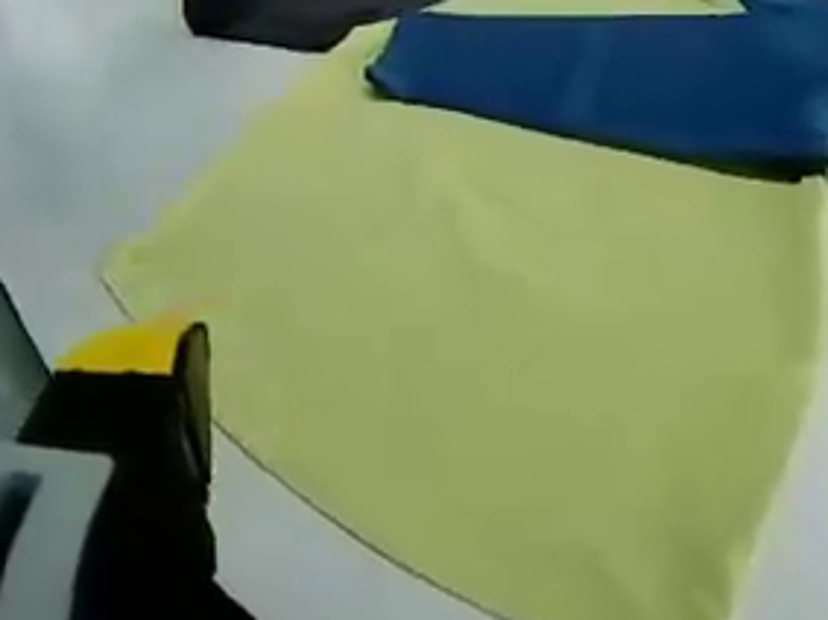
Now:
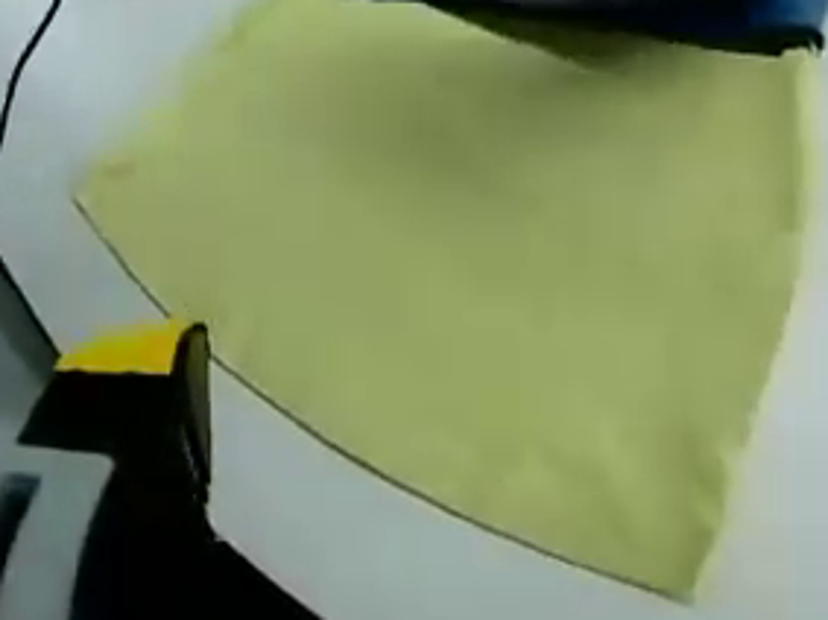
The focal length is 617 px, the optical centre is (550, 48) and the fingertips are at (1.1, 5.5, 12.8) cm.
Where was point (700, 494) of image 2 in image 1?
[706, 592]
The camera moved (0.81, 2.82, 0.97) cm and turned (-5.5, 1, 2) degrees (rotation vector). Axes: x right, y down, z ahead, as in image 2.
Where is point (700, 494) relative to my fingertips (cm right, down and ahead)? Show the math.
In image 1: (706, 592)
Lens distortion: too large to triangulate
Depth by eye ≈ 15.2 cm
Right of the camera ≈ 4.7 cm
Down from the camera ≈ 13.9 cm
From the fingertips = (right, down, depth) - fingertips = (4.7, 13.9, 15.2) - (1.1, 5.5, 12.8) = (3.6, 8.4, 2.4) cm
Between the fingers? no
